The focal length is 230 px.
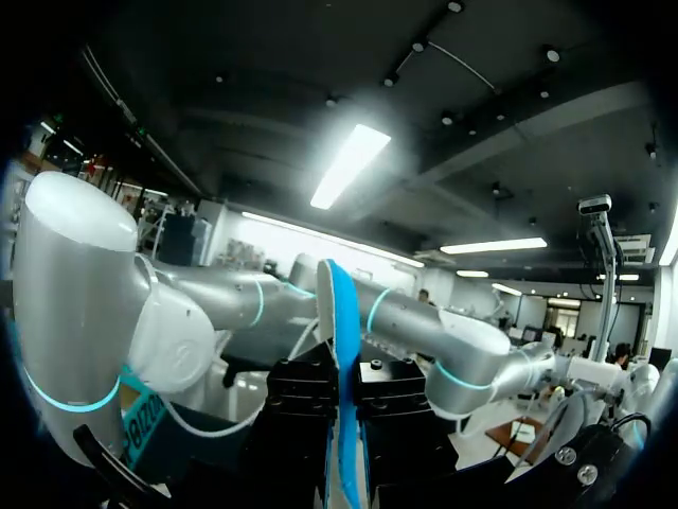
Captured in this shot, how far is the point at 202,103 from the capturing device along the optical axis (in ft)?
6.670

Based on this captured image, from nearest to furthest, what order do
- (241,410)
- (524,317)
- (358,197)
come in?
(241,410) → (358,197) → (524,317)

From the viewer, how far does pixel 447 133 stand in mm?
2007

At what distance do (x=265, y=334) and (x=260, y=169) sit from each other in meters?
3.204

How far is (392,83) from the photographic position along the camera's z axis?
154.7 centimetres

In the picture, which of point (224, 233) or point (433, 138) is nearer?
point (433, 138)

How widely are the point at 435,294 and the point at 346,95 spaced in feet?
16.289

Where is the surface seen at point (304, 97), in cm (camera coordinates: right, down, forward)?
(-46.0, -183.3, 199.6)

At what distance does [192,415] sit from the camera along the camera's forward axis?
48.9cm

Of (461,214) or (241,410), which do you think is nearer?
(241,410)

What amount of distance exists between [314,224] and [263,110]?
304.7cm

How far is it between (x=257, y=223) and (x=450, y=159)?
4631 millimetres

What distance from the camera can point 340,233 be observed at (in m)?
5.139

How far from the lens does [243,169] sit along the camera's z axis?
3.827 metres

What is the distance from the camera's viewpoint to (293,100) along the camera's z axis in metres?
2.057

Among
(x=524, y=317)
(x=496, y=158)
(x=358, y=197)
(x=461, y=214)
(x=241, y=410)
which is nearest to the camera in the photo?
(x=241, y=410)

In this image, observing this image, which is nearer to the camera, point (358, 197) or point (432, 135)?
point (432, 135)

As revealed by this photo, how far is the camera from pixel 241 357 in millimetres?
1147

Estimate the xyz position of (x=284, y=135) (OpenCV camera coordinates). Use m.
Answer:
(-0.844, -1.730, 2.669)

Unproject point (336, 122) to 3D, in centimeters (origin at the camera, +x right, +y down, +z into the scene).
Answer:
(-11.2, -166.8, 234.4)

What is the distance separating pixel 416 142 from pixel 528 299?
5.709 meters

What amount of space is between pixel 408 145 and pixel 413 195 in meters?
1.109

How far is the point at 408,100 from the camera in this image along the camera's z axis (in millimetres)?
1754
